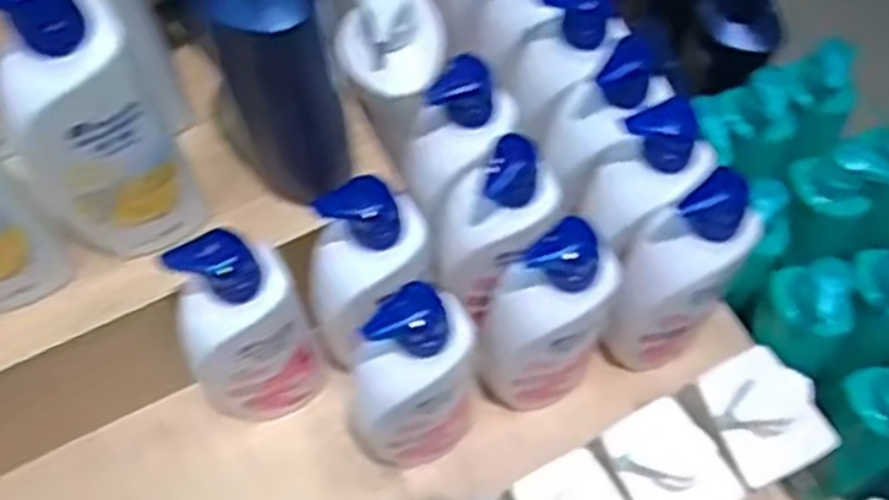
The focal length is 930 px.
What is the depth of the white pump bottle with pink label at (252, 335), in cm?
60.7
